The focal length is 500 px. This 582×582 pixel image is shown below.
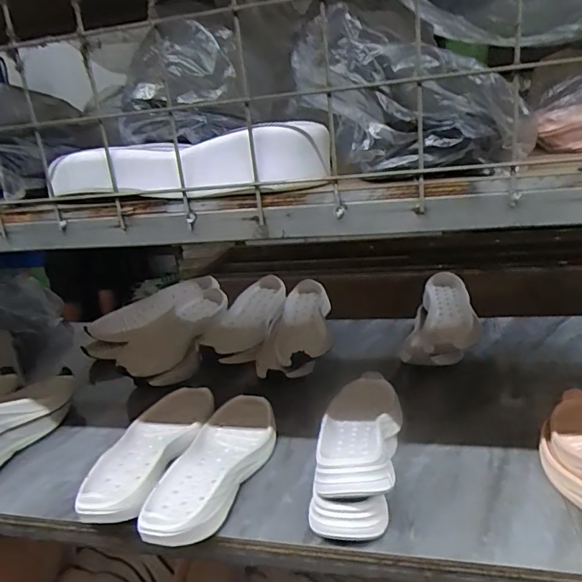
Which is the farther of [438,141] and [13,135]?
[13,135]

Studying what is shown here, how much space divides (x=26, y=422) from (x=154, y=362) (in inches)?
11.56

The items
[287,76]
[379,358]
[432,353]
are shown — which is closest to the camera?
[287,76]

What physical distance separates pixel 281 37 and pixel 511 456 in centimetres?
60.5

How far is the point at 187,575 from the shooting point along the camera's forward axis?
3.988 feet

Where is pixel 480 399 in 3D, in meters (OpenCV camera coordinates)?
(0.328, 0.189, 0.869)

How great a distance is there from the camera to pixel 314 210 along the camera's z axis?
42.8 cm

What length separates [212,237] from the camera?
0.46 meters

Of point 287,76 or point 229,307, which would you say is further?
point 229,307

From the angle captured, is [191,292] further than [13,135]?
Yes

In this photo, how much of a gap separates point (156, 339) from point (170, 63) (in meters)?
0.70

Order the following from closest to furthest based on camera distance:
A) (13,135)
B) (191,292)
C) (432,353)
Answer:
(13,135)
(432,353)
(191,292)

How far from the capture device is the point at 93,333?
1.18 metres

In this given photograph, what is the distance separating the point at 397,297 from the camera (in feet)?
5.73

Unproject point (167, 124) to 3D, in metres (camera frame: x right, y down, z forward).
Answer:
(-0.124, -0.168, 0.506)

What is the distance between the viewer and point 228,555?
58.9cm

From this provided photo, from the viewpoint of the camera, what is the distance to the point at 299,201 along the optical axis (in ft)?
1.41

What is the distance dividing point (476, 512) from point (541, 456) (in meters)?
0.12

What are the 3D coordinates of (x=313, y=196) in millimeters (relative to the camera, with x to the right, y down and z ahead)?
(19, -80, 423)

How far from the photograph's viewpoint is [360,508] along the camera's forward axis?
1.780ft

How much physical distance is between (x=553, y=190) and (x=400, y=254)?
1874mm

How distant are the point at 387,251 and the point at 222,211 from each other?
6.122 feet

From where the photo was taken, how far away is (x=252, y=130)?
41.7 centimetres
